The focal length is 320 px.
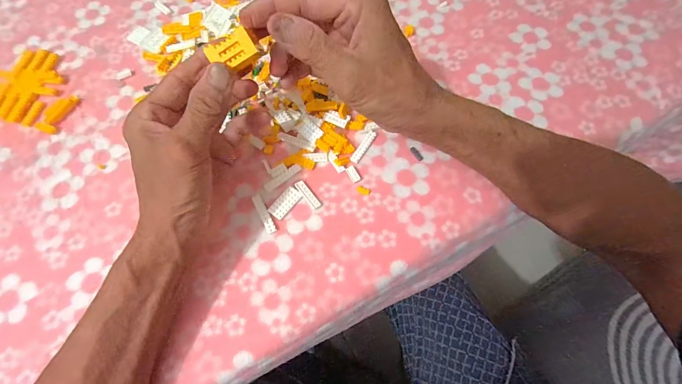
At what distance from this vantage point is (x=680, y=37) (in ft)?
1.167

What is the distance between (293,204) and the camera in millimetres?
297

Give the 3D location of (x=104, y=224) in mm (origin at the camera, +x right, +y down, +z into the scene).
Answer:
(-219, 30, 296)

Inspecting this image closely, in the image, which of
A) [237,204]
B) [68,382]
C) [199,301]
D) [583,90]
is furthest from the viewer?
[583,90]

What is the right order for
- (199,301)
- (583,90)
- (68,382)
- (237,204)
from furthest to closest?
(583,90), (237,204), (199,301), (68,382)

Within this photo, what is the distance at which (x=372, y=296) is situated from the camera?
0.279 meters

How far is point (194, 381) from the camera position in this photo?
0.246 metres

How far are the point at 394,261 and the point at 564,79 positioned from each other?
27.4cm

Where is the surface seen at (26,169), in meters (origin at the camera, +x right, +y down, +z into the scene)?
(-0.317, -0.022, 0.321)

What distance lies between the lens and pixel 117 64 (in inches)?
14.79

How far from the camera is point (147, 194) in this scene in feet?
0.693

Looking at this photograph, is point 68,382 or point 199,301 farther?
point 199,301

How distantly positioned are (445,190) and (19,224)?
0.403m

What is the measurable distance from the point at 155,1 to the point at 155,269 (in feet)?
1.226

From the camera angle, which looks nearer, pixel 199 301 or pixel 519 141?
pixel 519 141

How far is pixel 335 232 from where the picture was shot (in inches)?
11.28

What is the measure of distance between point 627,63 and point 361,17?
33.0 centimetres

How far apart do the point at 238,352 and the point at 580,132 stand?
1.230 feet

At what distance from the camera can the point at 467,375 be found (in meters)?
0.435

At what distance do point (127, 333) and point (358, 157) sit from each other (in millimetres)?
228

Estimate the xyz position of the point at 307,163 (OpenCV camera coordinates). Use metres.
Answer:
(-0.033, -0.028, 0.315)

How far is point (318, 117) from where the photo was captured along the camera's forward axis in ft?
1.074
